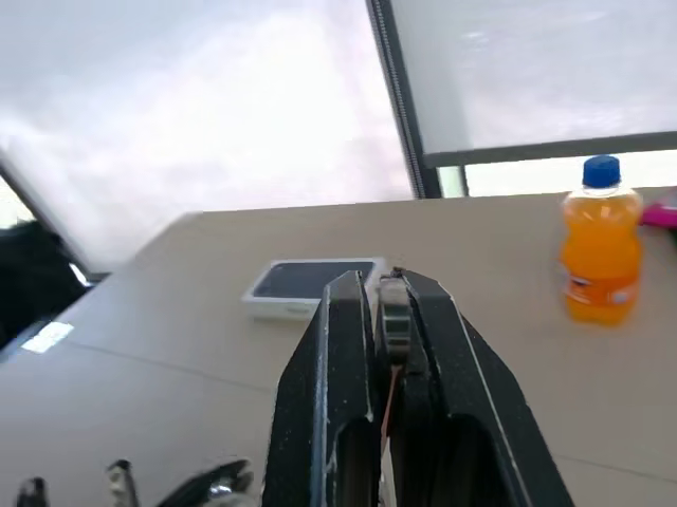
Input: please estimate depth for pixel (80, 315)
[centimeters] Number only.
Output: 75.6
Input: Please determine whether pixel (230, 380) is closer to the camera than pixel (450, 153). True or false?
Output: true
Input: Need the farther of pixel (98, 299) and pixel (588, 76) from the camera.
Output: pixel (98, 299)
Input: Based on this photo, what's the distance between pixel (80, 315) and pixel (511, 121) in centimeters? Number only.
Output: 84.1
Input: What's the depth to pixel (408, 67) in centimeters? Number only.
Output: 74.9
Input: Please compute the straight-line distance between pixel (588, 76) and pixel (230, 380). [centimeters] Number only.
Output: 66.8
